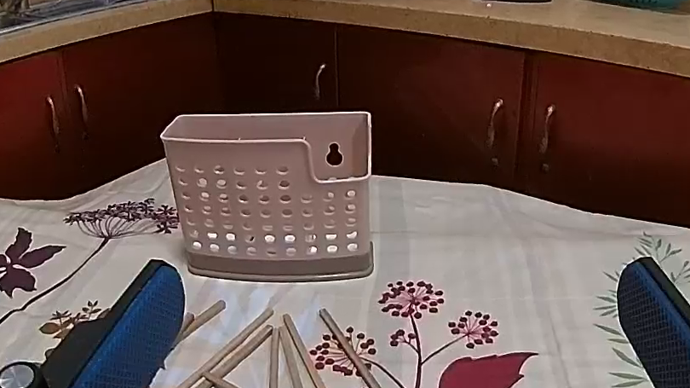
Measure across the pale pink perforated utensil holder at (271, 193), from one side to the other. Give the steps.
Actual size: about 15.8 cm
Edges: (266, 115), (268, 280)
Size in the image = sqrt((268 - 266)^2 + (280 - 115)^2) = 165 px
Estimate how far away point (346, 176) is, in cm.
50.8
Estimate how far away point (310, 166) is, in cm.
43.8
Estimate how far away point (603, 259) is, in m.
0.506
